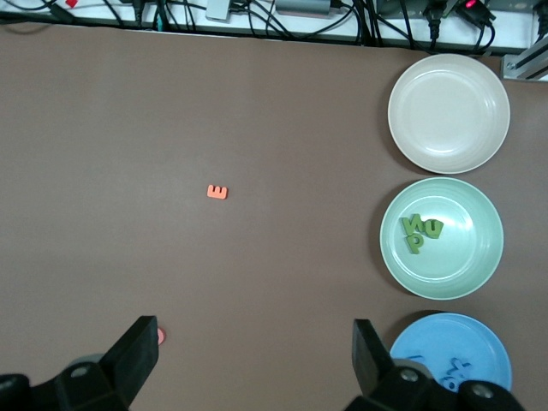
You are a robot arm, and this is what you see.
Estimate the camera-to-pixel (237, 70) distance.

57.6 centimetres

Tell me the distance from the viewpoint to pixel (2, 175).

58.4 centimetres

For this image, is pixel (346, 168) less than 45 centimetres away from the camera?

nope

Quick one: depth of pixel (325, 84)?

57.1 centimetres

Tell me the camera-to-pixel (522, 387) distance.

54.7 centimetres

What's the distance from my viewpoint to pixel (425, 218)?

55.5 centimetres

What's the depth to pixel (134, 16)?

58.5 centimetres

